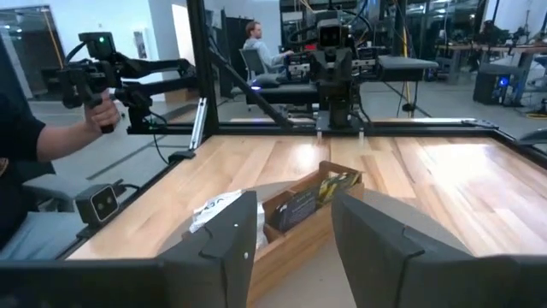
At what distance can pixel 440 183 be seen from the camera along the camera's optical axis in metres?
0.478

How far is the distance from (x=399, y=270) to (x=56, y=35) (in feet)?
18.831

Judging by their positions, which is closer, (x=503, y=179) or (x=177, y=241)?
(x=177, y=241)

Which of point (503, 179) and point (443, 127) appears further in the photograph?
point (443, 127)

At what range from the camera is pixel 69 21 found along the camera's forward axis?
4.371 meters

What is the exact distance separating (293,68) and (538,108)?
4951mm

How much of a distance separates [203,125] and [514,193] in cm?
68.9

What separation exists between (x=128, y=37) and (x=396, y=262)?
5925 millimetres

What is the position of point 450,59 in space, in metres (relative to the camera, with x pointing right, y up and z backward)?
(3.164, 1.690, -4.828)

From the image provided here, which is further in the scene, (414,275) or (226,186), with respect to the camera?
(226,186)

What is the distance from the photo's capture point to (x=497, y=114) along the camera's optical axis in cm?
376.9

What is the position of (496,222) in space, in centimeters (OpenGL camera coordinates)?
(30.8, -9.0, -37.5)

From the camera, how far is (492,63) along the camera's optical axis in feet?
14.845

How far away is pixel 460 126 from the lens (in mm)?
719

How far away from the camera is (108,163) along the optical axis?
2874 mm

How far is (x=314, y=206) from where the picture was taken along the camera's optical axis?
0.329 metres

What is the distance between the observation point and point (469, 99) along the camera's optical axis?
4641 millimetres

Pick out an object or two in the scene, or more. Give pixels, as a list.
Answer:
- person [35,146]
